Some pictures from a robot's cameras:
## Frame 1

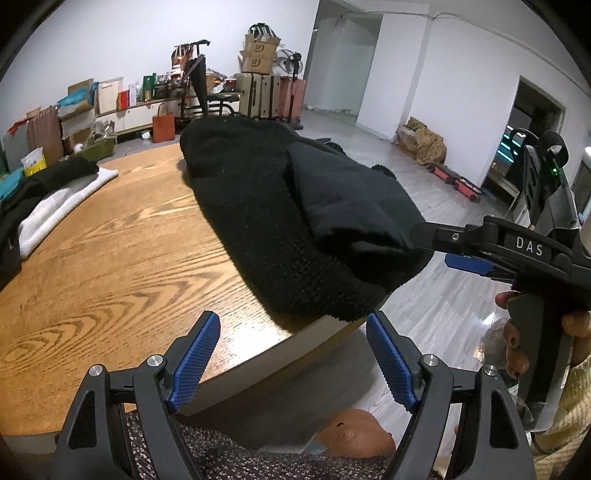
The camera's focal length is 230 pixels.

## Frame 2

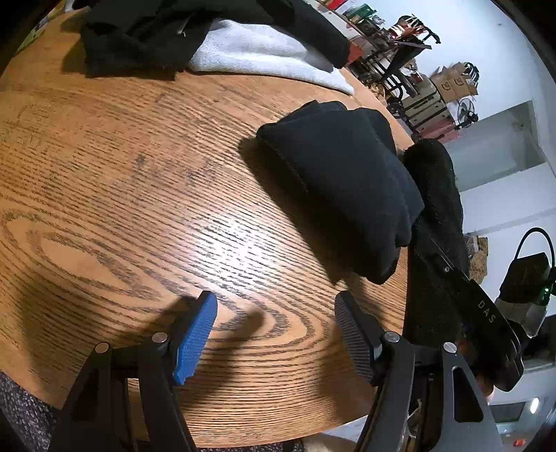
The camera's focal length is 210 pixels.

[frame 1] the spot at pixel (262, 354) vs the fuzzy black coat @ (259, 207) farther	the fuzzy black coat @ (259, 207)
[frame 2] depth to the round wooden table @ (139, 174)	0.4 feet
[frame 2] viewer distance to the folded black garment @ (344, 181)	0.5 feet
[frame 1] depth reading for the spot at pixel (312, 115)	11.8 feet
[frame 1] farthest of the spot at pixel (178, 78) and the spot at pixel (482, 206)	the spot at pixel (482, 206)
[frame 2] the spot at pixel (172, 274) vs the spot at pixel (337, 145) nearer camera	the spot at pixel (172, 274)
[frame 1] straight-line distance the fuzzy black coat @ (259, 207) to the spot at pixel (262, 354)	0.6 feet
